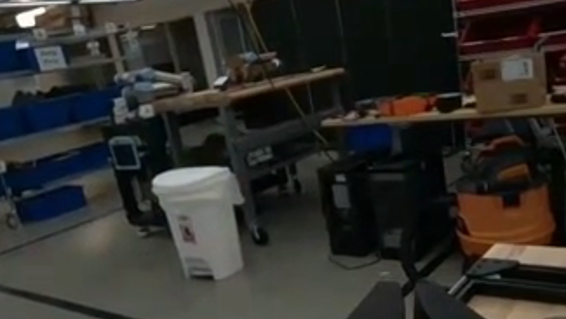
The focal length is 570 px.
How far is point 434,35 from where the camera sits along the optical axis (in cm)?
483.9

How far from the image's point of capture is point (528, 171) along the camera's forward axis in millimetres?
2675

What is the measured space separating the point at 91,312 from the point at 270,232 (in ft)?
4.341

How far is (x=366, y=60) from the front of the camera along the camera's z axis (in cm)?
506.6

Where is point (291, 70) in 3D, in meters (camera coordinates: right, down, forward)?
(0.097, -0.803, 5.306)

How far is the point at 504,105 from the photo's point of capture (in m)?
2.795

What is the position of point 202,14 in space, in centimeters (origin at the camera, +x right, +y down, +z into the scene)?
(-76.9, -142.4, 595.0)

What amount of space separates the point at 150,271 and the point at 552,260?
3.333 meters

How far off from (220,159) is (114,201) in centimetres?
222.0

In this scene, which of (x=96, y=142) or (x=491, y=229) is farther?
(x=96, y=142)

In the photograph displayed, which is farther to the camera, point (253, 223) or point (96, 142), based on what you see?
point (96, 142)

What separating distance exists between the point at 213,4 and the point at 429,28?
7.670 ft

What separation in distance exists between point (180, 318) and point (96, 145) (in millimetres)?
3371

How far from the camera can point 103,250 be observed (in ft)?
14.785

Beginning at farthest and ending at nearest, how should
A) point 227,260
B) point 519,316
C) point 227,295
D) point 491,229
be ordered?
1. point 227,260
2. point 227,295
3. point 491,229
4. point 519,316

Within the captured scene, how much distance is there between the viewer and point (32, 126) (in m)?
5.512

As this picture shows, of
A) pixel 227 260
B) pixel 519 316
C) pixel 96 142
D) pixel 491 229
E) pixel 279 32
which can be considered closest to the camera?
pixel 519 316

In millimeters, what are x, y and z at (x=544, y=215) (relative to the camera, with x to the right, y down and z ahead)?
(1292, 270, 2635)

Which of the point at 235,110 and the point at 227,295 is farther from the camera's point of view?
the point at 235,110

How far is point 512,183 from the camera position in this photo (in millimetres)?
2658

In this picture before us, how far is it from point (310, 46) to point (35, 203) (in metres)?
2.936

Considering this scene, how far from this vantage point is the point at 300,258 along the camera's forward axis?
352.7cm

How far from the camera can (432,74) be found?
489.6cm
